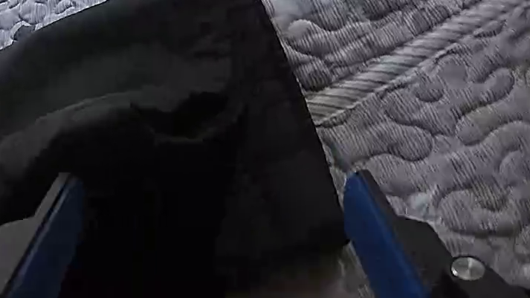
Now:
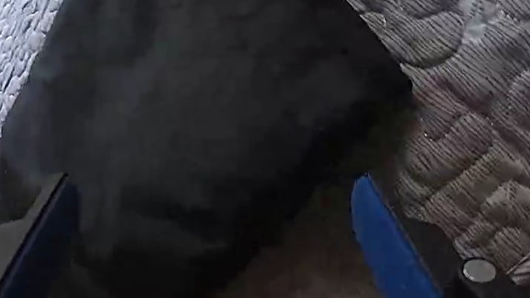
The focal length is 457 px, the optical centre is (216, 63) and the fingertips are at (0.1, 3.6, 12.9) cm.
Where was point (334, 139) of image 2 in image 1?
[279, 255]
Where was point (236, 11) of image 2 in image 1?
[228, 110]
